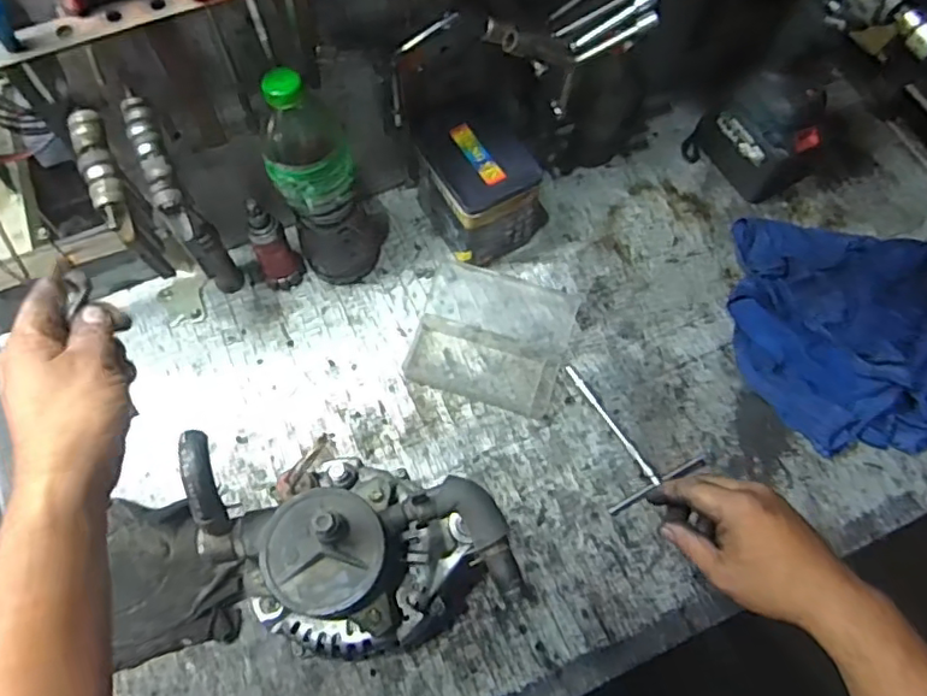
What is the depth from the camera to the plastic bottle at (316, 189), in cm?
66.0
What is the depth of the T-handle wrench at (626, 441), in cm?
72.3
